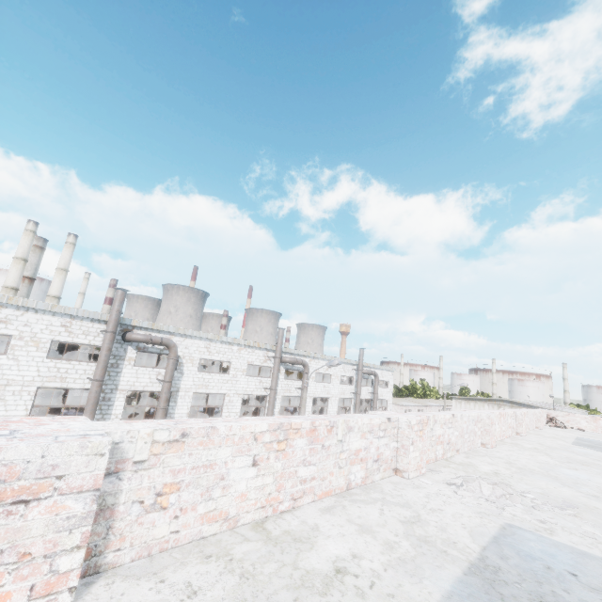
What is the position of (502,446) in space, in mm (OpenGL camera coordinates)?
(5310, -3825, -7922)

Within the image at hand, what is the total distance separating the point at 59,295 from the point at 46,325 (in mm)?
62296

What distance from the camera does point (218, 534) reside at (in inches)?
91.9

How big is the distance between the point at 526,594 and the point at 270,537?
183 centimetres

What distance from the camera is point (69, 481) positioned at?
1.56m

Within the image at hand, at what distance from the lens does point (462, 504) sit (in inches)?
140

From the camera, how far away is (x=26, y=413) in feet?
51.9

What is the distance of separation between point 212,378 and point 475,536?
896 inches

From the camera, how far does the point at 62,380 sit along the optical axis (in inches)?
668

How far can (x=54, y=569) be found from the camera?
4.91ft

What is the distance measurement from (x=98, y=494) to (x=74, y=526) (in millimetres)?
155

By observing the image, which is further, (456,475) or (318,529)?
(456,475)

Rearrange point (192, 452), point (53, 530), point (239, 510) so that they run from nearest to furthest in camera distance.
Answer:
point (53, 530)
point (192, 452)
point (239, 510)

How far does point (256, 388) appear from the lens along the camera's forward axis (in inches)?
1044

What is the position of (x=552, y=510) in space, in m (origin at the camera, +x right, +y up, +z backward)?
(3.11, -2.58, -3.72)

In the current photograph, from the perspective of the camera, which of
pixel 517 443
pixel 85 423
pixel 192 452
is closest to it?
pixel 85 423

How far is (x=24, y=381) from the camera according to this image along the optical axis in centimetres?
1586

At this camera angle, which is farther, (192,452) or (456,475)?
(456,475)

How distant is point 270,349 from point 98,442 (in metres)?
26.6

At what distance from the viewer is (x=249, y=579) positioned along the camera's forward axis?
6.20 ft

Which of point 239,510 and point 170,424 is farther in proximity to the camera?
point 239,510

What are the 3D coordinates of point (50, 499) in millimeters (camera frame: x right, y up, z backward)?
(-1253, -995, -1505)

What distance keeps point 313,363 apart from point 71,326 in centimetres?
2138
